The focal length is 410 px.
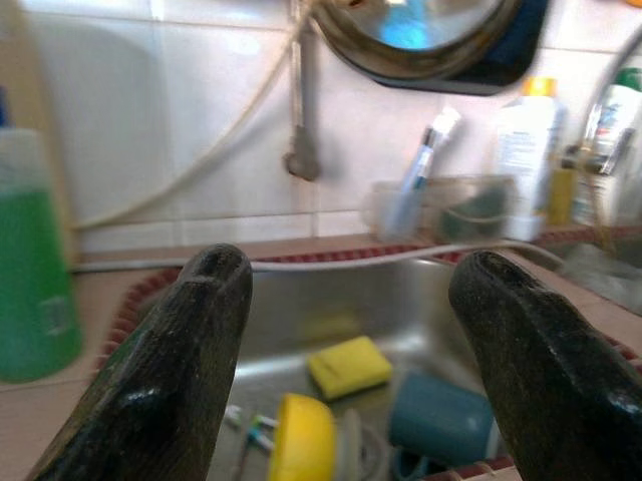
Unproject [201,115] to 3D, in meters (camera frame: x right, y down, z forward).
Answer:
(-0.151, -0.149, 0.492)

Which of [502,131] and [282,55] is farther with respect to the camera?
[502,131]

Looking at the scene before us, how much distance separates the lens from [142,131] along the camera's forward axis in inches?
18.87

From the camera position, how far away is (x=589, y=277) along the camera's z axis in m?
0.599

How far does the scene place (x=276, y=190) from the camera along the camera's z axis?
548mm

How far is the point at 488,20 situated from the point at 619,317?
0.356 m

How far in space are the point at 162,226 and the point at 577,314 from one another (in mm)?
514

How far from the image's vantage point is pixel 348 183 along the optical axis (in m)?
0.576

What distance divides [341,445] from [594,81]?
2.183ft

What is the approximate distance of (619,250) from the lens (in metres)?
0.648

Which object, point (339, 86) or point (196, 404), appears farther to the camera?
point (339, 86)

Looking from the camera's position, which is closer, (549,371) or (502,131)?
(549,371)

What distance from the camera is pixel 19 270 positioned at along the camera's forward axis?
25.7 centimetres

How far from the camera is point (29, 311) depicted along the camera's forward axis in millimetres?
267

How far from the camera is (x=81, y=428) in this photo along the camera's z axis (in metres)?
0.054

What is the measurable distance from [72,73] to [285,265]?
317 mm

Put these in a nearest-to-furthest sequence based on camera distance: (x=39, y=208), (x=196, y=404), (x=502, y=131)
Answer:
(x=196, y=404) → (x=39, y=208) → (x=502, y=131)

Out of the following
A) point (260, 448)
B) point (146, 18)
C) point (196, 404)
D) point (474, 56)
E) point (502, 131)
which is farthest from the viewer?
point (502, 131)

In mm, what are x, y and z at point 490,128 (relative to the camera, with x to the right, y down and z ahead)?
(249, -165, 609)

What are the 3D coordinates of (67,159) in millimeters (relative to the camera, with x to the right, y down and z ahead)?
(-297, -90, 464)

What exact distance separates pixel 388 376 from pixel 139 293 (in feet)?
1.008

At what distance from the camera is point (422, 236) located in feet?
1.865

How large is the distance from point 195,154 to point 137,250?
14.2 centimetres
